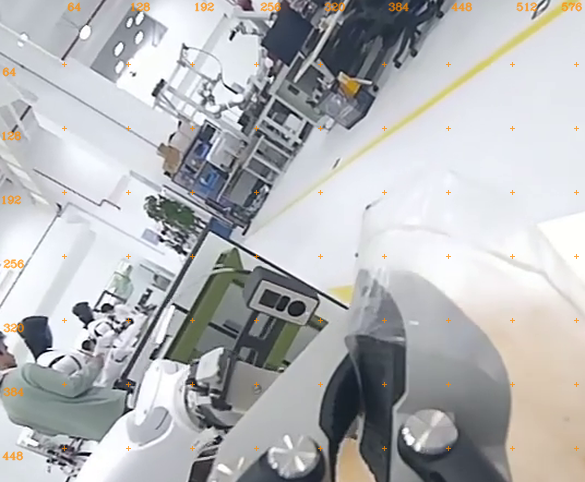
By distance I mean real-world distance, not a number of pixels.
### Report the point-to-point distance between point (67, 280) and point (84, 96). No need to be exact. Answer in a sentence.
The direct distance between point (67, 280) and point (84, 96) works out to 7 ft.

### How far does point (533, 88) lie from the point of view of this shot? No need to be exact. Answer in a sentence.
From the viewpoint of this photo, point (533, 88) is 7 ft away.

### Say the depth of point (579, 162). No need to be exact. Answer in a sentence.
Seen from the camera, point (579, 162) lies at a depth of 5 ft.

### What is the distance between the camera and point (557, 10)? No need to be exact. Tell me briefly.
The distance between the lens and point (557, 10) is 8 ft.

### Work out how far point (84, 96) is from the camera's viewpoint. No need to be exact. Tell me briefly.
Point (84, 96) sits 19 ft from the camera.

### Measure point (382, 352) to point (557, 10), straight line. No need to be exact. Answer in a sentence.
The vector from point (382, 352) to point (557, 10) has a length of 9 ft.

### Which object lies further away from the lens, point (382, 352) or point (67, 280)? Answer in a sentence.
Comparing how far point (382, 352) and point (67, 280) are from the camera, the farther is point (67, 280).

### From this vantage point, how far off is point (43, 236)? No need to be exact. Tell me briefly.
The range from the camera to point (43, 236) is 22 ft.

